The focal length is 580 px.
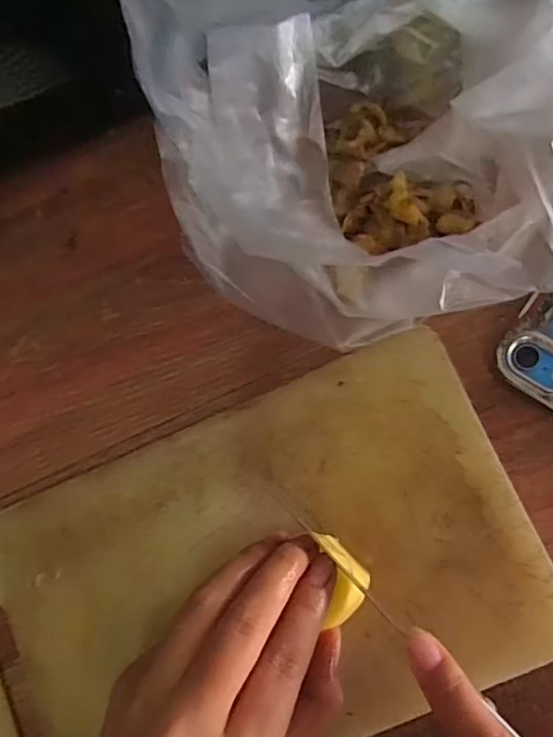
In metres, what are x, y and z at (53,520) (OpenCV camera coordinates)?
(-0.098, 0.069, 0.259)

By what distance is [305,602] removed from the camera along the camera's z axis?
0.651 feet

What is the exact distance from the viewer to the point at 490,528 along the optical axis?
223mm

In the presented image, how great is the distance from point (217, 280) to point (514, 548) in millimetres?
164

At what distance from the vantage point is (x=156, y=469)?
262 millimetres

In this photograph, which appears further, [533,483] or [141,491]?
[141,491]

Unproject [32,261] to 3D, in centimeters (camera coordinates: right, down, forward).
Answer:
(-11.9, -5.0, 31.2)

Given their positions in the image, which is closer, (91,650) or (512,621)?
(512,621)

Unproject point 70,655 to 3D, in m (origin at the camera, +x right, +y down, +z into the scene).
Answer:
(-0.088, 0.124, 0.242)

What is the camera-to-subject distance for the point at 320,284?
0.23 metres

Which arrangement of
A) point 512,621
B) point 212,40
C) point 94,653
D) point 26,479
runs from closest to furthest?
point 212,40, point 512,621, point 94,653, point 26,479

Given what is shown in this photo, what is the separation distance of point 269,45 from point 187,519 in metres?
0.17

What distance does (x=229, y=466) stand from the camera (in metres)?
0.25

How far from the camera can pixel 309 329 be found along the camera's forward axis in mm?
241

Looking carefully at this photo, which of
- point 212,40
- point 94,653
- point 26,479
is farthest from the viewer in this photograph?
point 26,479

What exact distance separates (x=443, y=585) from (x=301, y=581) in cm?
6.3

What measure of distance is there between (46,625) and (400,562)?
153mm

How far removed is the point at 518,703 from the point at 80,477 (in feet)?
0.70

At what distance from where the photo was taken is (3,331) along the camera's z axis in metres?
0.30

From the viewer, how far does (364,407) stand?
247 millimetres

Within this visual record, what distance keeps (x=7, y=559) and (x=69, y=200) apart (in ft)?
0.58

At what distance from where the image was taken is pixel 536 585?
0.21 metres
